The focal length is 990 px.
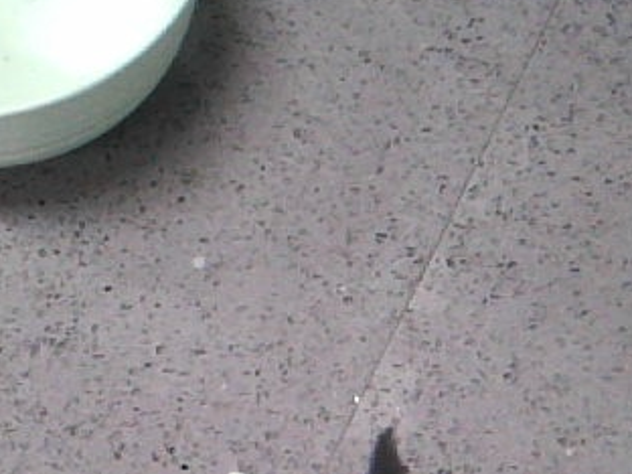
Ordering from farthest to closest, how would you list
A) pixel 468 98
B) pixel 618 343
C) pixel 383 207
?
pixel 468 98 → pixel 383 207 → pixel 618 343

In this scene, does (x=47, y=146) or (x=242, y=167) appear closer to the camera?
(x=47, y=146)

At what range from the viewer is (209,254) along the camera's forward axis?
0.950ft

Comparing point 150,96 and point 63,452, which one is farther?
point 150,96

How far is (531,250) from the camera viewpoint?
295mm

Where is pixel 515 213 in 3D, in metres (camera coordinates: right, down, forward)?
(0.060, -0.007, 0.302)

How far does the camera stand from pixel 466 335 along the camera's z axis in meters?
0.28

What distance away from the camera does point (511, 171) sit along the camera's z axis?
1.017 feet

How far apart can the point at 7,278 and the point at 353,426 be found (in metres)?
0.11

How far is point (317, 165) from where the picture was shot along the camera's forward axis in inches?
12.13

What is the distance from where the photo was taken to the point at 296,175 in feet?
1.00

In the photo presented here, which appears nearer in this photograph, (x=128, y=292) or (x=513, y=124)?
(x=128, y=292)

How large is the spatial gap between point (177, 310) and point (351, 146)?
0.255 ft

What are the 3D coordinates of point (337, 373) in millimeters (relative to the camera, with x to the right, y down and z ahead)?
(6, 38, 272)

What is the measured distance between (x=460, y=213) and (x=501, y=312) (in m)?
0.04

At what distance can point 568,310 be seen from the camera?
285mm

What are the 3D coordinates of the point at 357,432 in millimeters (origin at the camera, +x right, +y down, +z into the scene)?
(11, 52, 263)

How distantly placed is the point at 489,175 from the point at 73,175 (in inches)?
5.01

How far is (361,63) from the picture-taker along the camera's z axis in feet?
1.08

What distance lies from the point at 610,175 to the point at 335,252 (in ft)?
0.29

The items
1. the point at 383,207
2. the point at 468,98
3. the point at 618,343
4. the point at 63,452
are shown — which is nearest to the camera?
the point at 63,452

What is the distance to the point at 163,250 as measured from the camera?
289 mm

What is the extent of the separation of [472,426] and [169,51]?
0.430 feet
